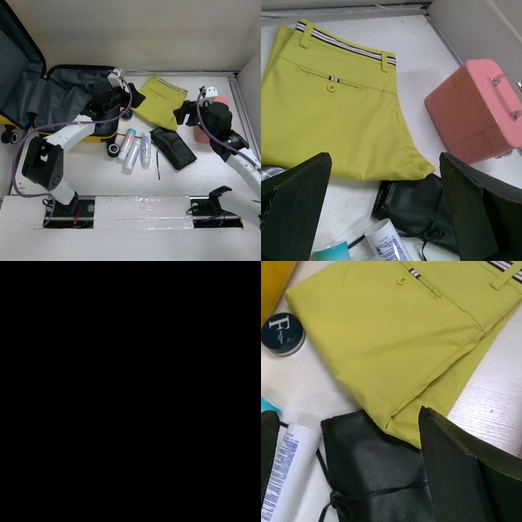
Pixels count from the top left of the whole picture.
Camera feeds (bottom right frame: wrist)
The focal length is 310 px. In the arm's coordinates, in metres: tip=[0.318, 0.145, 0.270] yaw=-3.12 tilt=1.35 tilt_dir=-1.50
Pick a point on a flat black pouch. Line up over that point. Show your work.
Flat black pouch: at (381, 499)
Spot straight below the gripper: (403, 480)
Error right in the image ≈ -0.024 m
Error up in the image ≈ -0.018 m
Image right, in the arm's axes = (cos(yaw), sin(yaw)) = (cos(-3.12), sin(-3.12)) = (-1.000, -0.022)
Image up, in the arm's axes = (-sin(yaw), cos(yaw)) = (0.022, -1.000)
Move = error right × image right + error up × image up = -0.024 × (-1.000, -0.022) + (-0.018) × (0.022, -1.000) = (0.024, 0.019) m
New position = tip + move = (0.318, 0.145) + (0.024, 0.019) = (0.342, 0.164) m
Distance to move = √(0.024² + 0.019²) = 0.031 m
Lined up already (within 0.02 m)? 0.031 ≥ 0.02, so no
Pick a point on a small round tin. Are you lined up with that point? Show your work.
Small round tin: at (281, 332)
Spot straight below the gripper: (403, 480)
Error right in the image ≈ -0.161 m
Error up in the image ≈ 0.214 m
Image right, in the arm's axes = (cos(yaw), sin(yaw)) = (cos(-3.12), sin(-3.12)) = (-1.000, -0.022)
Image up, in the arm's axes = (-sin(yaw), cos(yaw)) = (0.022, -1.000)
Move = error right × image right + error up × image up = -0.161 × (-1.000, -0.022) + 0.214 × (0.022, -1.000) = (0.166, -0.210) m
New position = tip + move = (0.318, 0.145) + (0.166, -0.210) = (0.484, -0.065) m
Distance to move = √(0.166² + (-0.210)²) = 0.268 m
Lined up (within 0.02 m)? 0.268 ≥ 0.02, so no
